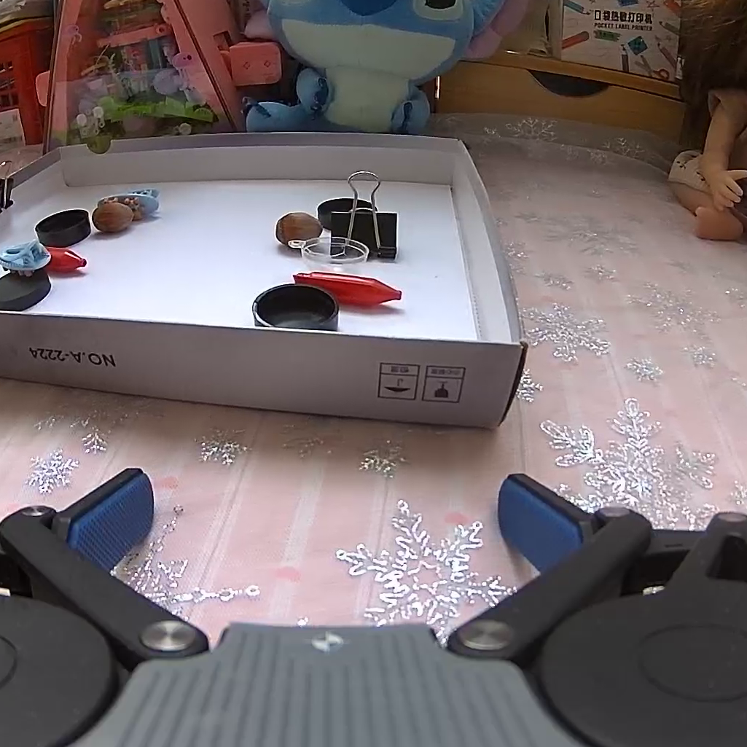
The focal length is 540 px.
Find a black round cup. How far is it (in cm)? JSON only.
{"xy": [281, 307], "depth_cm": 22.0}
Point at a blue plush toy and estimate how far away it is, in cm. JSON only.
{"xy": [370, 8], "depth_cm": 30.1}
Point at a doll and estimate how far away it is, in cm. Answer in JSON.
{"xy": [742, 24], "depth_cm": 25.5}
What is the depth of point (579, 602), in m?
0.063
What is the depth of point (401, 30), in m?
0.312
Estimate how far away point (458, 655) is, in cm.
5.4
